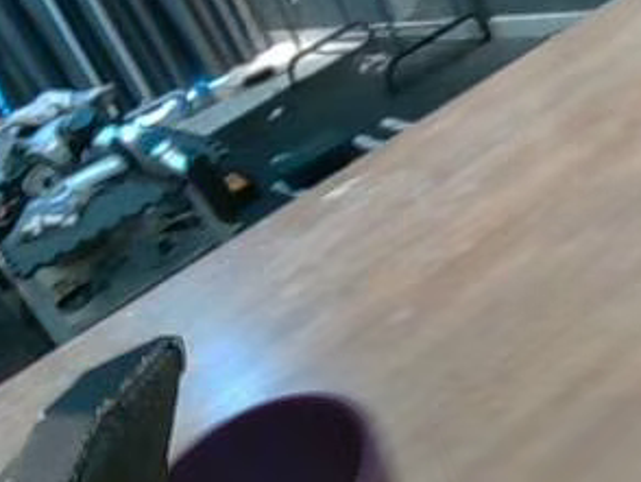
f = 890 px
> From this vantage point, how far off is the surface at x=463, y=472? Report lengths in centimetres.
34.8
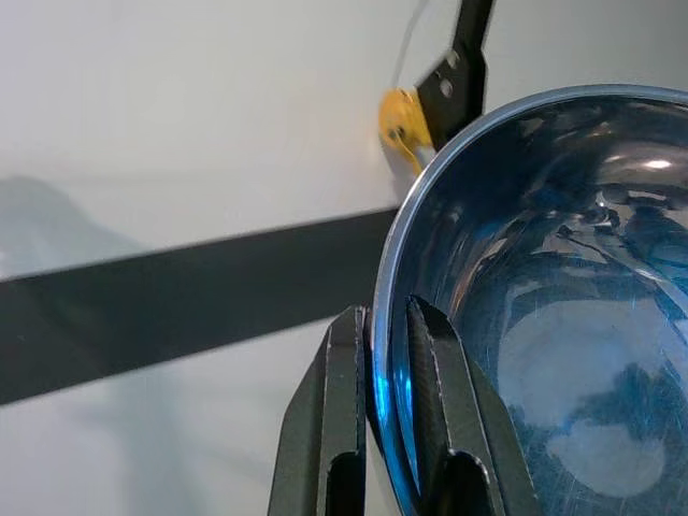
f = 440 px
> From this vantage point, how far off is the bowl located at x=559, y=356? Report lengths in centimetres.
14.0
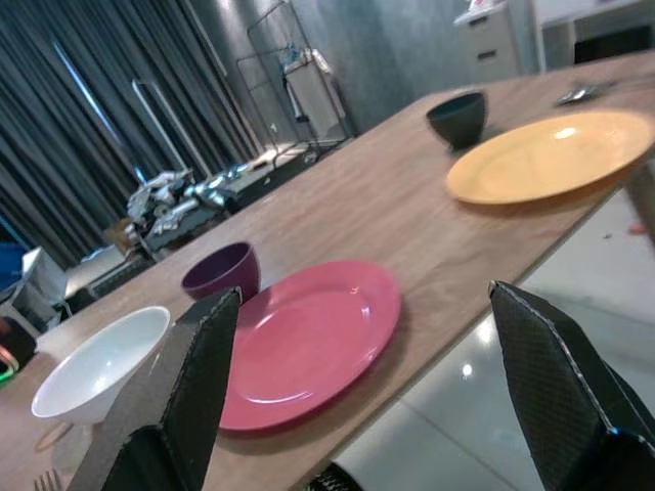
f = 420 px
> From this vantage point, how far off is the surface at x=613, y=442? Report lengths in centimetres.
6.3
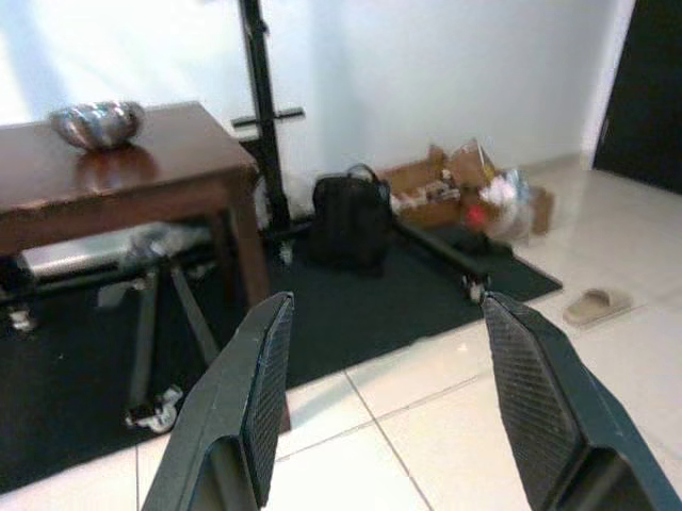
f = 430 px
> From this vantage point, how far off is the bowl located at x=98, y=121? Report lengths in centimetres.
72.5
